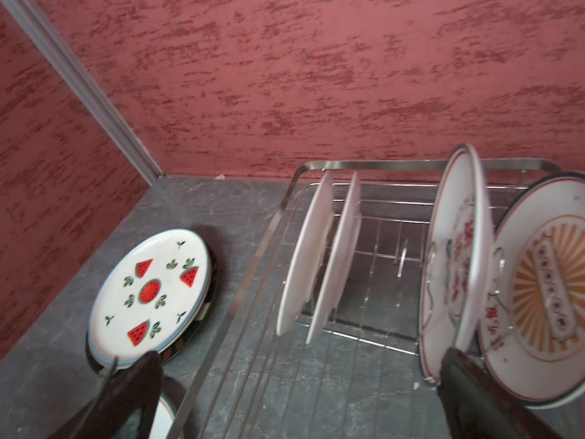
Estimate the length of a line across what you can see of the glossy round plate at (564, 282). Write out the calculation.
Real size ≈ 16.2 cm
Edge pixels: (539, 407), (582, 173)
Size in the image = √((582 − 539)² + (407 − 173)²) = 238 px
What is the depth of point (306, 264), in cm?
25.3
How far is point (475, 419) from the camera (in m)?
0.08
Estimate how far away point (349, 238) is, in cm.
25.7
